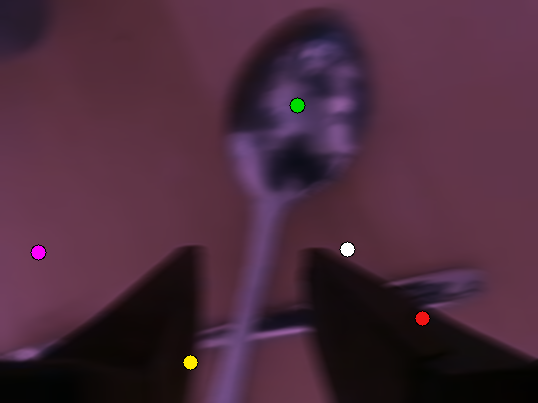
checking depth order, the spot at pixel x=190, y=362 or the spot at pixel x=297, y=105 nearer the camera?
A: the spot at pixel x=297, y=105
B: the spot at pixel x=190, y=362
B

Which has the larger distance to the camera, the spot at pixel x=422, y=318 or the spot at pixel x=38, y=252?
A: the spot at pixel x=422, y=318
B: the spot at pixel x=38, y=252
B

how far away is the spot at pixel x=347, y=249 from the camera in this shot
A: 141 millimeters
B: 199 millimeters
A

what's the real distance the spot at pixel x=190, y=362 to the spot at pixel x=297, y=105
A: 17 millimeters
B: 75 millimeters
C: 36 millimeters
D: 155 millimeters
B

